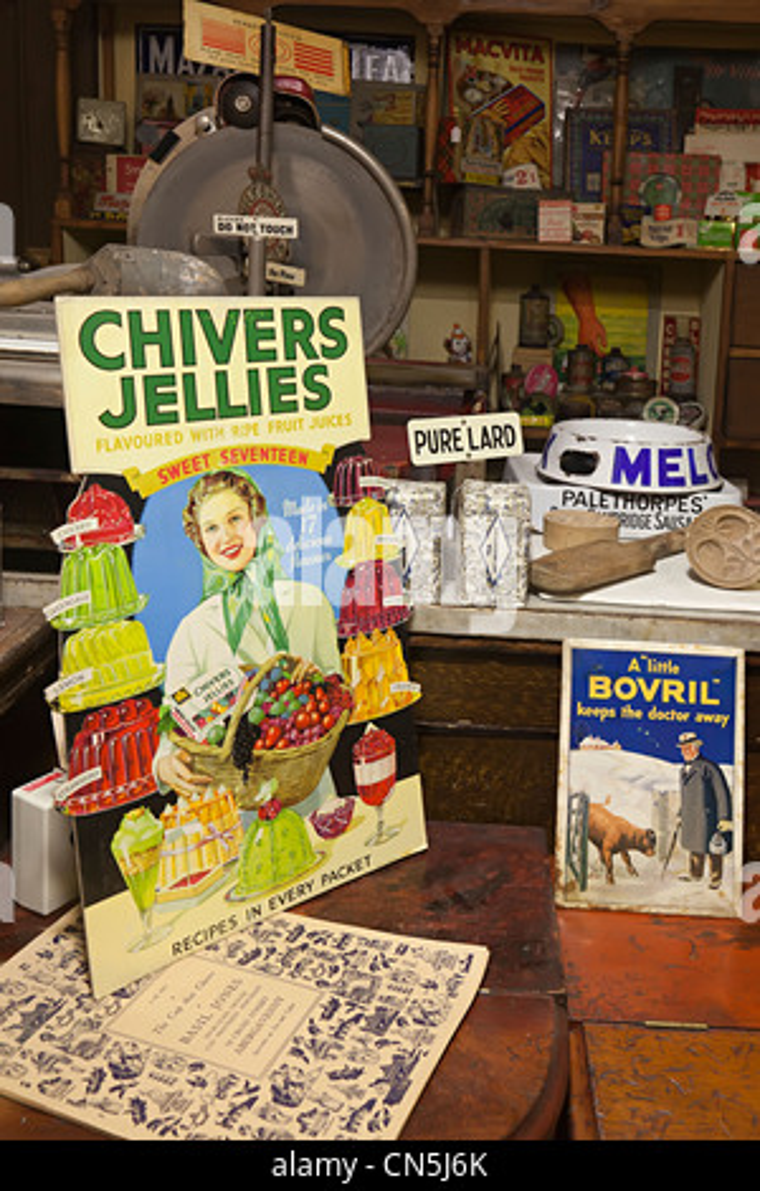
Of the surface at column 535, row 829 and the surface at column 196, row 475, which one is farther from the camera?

surface at column 535, row 829

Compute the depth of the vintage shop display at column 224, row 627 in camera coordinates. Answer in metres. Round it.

1.5

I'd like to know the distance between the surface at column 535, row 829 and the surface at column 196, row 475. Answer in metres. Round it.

0.5

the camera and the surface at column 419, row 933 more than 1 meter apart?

yes

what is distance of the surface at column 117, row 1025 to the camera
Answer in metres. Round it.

1.4

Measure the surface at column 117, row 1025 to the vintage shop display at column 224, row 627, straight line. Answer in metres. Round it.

0.3

